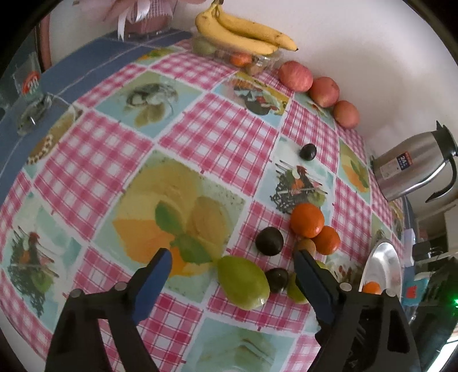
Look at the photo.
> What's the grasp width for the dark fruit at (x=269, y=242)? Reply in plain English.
In reality, the dark fruit at (x=269, y=242) is 2.7 cm wide.
